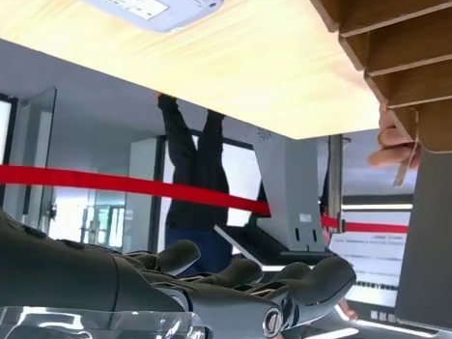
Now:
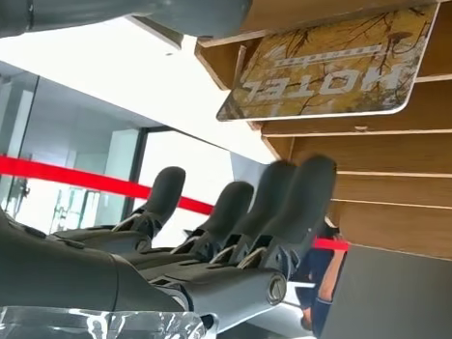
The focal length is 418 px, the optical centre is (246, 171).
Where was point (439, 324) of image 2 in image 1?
out of view
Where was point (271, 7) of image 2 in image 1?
out of view
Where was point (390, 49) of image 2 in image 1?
out of view
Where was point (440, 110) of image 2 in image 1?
out of view
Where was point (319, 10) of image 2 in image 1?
out of view
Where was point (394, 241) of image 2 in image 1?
out of view
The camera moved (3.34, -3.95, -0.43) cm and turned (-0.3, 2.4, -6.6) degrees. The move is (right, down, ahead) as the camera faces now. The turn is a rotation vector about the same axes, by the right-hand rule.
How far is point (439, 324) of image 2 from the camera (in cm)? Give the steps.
Same point in image 1: out of view, so can't triangulate
Depth by eye ≈ 24.2 cm
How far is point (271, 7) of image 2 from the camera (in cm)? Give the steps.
Same point in image 1: out of view, so can't triangulate
Depth by eye ≈ 13.4 cm
